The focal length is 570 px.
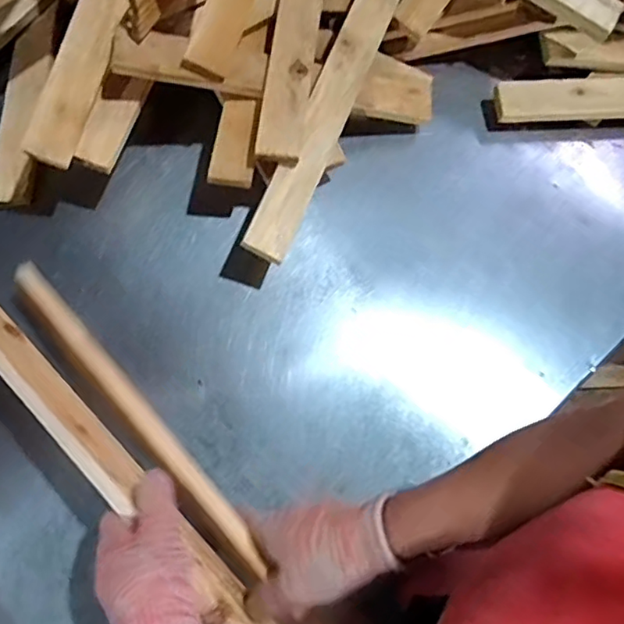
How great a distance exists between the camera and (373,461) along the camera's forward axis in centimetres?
60.2

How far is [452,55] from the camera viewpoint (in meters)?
0.805

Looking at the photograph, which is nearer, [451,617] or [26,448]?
[451,617]

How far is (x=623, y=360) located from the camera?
5.197 feet

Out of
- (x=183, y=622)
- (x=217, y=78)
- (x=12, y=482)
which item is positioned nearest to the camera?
(x=183, y=622)

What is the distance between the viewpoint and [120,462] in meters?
0.507

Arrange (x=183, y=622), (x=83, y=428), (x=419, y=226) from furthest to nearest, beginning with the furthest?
1. (x=419, y=226)
2. (x=83, y=428)
3. (x=183, y=622)

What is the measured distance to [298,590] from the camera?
0.445 meters

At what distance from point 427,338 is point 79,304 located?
15.79 inches

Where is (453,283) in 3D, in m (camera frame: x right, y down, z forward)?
(0.169, -0.035, 0.707)

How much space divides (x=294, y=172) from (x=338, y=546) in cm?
38.7

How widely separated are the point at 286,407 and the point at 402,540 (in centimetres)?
21.1

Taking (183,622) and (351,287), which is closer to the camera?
(183,622)

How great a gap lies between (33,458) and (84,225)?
27.3 centimetres

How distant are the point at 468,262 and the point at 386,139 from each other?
19.2cm

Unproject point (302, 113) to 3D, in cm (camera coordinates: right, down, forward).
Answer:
(-1.2, -22.3, 63.9)

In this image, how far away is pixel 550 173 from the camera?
75.8 cm

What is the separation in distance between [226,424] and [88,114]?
36.9 centimetres

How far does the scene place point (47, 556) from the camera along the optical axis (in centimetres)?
54.3

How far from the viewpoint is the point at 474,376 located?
2.144 feet

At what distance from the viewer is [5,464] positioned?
1.853ft

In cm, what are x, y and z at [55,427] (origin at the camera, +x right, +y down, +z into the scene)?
(-23.2, 10.5, 49.1)

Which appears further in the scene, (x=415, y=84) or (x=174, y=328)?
(x=415, y=84)
